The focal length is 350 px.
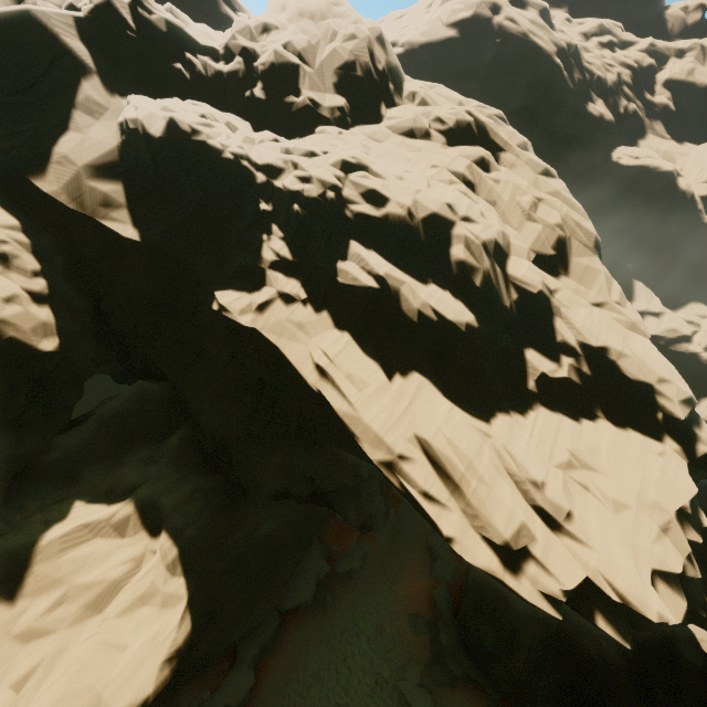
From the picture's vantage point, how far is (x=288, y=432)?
15562 millimetres

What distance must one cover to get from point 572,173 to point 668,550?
5608cm

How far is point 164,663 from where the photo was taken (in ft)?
37.1

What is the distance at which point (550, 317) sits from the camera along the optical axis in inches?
562

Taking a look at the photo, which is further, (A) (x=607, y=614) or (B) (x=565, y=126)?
(B) (x=565, y=126)

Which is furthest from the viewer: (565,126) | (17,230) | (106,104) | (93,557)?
(565,126)

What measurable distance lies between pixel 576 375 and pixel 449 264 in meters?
6.60

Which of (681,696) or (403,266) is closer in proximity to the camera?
(403,266)

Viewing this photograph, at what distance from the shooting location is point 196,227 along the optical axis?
15648mm

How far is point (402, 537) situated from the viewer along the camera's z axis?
28531 millimetres

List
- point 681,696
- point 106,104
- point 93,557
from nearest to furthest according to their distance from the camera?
point 93,557 → point 106,104 → point 681,696

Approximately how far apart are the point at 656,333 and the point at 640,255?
12969mm

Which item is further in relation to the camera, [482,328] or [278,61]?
[278,61]

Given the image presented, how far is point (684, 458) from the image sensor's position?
42.5 feet

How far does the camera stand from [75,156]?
14.3 m

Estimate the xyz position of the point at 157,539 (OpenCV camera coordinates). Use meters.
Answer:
(-7.16, 6.80, 12.91)

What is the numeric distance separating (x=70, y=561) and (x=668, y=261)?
6902 centimetres

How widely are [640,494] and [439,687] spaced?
16089 millimetres

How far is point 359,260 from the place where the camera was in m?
13.6

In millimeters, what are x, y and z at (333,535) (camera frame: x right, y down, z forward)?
(-1382, 12289, 23906)

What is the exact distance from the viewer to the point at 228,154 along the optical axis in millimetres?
14898

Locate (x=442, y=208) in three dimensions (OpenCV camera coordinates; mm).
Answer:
(3443, -5625, 13688)

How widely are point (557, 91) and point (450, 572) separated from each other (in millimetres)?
62541
